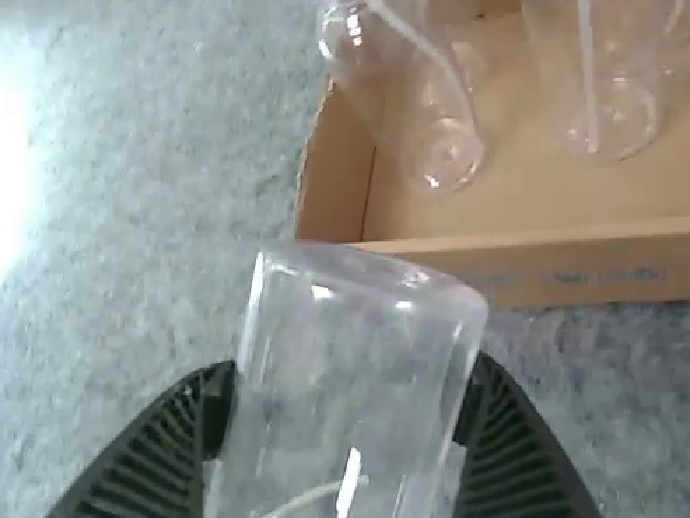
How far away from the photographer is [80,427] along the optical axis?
0.324 meters

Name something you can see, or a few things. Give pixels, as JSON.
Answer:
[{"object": "bottle", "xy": [349, 385]}]

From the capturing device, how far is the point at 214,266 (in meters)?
0.326

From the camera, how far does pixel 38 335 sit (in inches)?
14.39

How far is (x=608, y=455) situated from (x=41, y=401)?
0.286 m

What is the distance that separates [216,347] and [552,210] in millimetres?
167

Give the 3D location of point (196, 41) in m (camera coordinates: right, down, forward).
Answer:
(-0.097, -0.143, 0.420)

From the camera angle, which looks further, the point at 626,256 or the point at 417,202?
the point at 417,202

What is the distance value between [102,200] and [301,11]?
0.167 m

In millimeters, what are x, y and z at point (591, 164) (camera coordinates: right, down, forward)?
(100, -38, 258)

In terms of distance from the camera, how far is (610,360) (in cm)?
23.1

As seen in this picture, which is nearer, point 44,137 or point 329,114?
point 329,114

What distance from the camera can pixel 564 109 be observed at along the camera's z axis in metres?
0.275

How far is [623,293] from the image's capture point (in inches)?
9.03

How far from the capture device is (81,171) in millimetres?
415

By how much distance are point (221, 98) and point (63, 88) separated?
0.167 metres

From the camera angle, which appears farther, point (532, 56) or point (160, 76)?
point (160, 76)

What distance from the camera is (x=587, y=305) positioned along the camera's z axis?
24.3cm
